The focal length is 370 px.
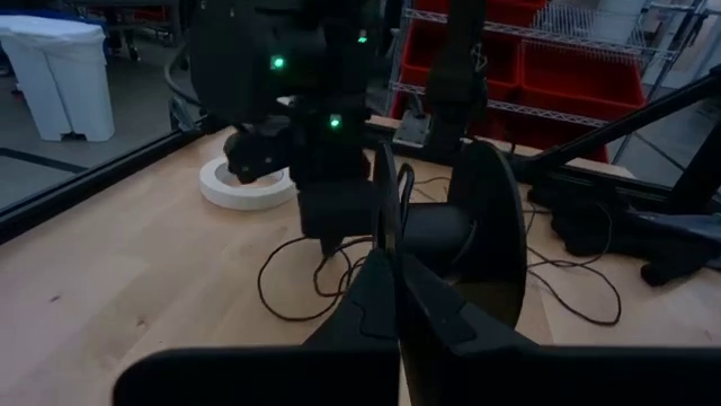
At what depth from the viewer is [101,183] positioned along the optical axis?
399 millimetres

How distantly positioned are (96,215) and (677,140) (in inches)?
165.03

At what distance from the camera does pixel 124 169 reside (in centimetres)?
42.6

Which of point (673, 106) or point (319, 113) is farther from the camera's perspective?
point (673, 106)

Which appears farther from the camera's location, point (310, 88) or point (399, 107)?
point (399, 107)

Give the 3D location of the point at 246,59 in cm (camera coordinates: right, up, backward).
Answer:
(-6.4, 8.1, -20.0)

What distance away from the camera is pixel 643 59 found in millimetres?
1642

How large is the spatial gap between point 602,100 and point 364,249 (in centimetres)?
167.6

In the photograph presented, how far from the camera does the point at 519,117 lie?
5.667 ft

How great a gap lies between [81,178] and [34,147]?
229.0cm

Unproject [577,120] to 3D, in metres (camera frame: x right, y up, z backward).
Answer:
(0.964, 0.387, -1.629)

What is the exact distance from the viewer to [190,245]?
0.345 meters

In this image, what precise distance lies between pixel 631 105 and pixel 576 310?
5.358ft

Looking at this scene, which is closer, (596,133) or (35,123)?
(596,133)

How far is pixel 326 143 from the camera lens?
27.8 centimetres

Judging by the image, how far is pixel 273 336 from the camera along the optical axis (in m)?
0.272

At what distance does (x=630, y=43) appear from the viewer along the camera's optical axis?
1.718m
